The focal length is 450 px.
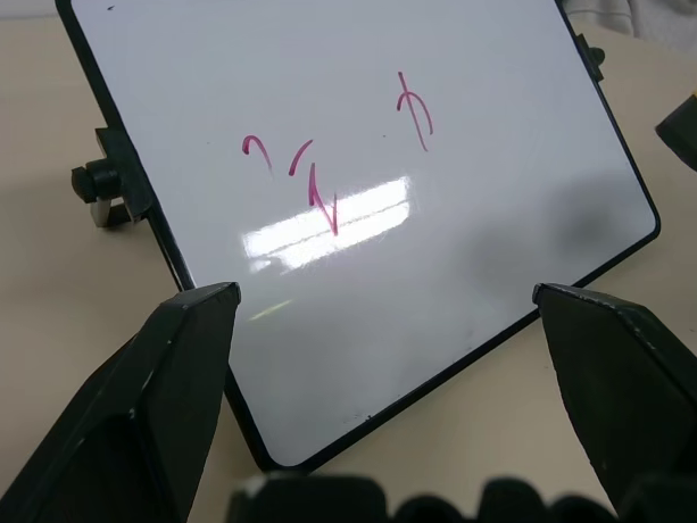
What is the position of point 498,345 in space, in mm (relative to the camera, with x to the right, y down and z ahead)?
(69, 39, 207)

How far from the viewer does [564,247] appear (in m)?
0.241

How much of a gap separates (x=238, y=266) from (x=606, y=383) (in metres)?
0.125

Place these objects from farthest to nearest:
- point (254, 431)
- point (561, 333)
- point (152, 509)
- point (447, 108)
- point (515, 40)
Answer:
point (515, 40) > point (447, 108) > point (254, 431) > point (561, 333) > point (152, 509)

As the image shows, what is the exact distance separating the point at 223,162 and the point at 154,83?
3.8 cm

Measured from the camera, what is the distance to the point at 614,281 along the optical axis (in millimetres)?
261

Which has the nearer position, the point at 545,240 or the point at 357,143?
the point at 357,143

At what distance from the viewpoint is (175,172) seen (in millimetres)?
164

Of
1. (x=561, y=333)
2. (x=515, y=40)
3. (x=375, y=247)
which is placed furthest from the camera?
(x=515, y=40)

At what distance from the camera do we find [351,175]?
194mm

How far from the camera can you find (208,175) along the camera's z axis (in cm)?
16.8

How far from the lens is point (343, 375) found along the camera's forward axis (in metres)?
0.174

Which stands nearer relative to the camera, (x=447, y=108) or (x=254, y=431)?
(x=254, y=431)

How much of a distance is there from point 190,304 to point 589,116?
0.287m

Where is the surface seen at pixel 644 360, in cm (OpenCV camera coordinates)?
(4.6, 1.5, 6.8)

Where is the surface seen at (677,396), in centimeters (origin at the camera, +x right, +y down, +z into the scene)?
(4.6, 1.9, 6.2)

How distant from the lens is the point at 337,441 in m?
0.168

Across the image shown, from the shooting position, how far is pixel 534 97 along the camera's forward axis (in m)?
0.259

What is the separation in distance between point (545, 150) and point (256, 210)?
174 mm

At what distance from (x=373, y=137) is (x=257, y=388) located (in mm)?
119

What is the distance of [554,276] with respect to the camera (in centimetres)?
23.2

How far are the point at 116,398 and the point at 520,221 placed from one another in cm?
21.3

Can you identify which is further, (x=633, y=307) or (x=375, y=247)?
(x=375, y=247)
